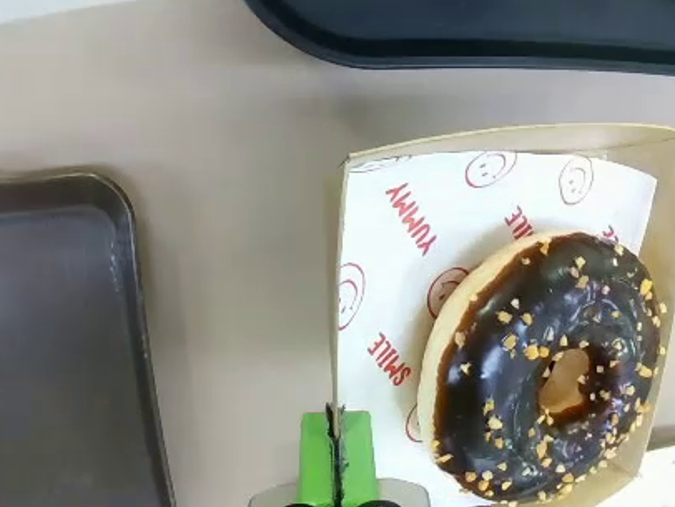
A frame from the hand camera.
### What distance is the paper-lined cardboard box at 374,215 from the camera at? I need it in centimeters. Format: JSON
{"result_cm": 14}

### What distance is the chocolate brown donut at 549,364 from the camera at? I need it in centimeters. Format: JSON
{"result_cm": 16}

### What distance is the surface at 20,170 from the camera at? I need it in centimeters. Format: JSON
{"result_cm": 34}

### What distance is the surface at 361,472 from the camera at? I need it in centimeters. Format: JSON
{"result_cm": 12}

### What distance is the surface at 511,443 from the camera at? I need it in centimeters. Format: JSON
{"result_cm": 16}

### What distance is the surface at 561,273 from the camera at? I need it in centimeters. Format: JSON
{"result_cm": 15}

